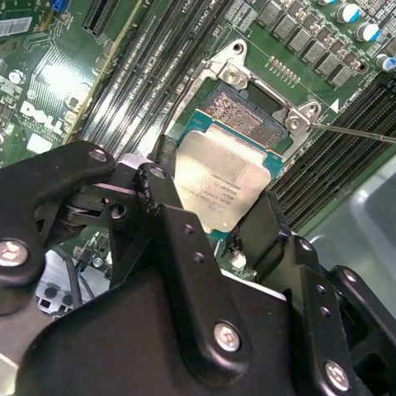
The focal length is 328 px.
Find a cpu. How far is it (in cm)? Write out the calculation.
Location: (222, 184)
Edge pixels: (177, 148), (254, 201)
Apparent span = √((254 − 177)² + (201 − 148)²) = 93 px
True span ≈ 4.3 cm
Distance = focal length × true span ÷ apparent span = 328 × 4.3 ÷ 93 = 15.2 cm
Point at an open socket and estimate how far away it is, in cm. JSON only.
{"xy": [247, 111], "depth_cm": 19.0}
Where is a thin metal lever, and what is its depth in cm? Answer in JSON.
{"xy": [367, 134], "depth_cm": 15.0}
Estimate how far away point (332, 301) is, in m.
0.092
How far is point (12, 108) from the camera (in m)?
0.194
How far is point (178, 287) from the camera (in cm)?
6.9
